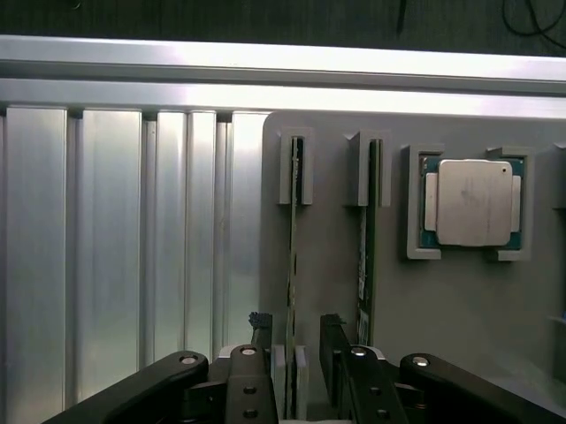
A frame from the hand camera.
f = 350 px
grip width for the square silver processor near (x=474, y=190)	4 centimeters
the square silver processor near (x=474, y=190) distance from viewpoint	17 centimeters
